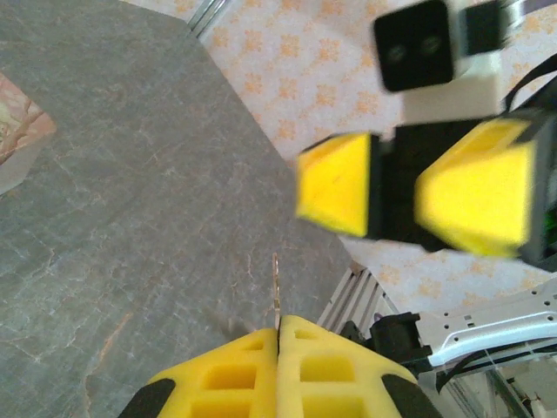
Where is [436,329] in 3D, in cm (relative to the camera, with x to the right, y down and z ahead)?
(21.7, 16.0, 45.5)

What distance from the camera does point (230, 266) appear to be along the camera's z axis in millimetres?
494

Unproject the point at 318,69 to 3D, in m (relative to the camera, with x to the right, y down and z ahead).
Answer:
(0.098, -0.314, 0.762)

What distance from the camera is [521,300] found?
16.55 inches

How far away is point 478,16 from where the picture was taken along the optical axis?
0.16m

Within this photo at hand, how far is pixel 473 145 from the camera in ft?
0.40

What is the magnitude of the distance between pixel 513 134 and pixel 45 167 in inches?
16.31

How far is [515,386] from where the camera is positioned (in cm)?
113.5

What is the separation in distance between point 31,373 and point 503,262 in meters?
0.79

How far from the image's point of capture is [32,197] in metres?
0.34

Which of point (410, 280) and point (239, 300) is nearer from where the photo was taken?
point (239, 300)

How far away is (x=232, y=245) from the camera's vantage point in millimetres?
523

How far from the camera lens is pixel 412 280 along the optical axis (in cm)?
79.2

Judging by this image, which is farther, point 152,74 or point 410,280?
point 410,280

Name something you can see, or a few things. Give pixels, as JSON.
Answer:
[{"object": "key", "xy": [276, 280]}]

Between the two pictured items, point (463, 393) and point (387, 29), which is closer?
point (387, 29)

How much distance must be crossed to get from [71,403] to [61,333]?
57 millimetres

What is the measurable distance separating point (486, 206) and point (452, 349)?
408 millimetres
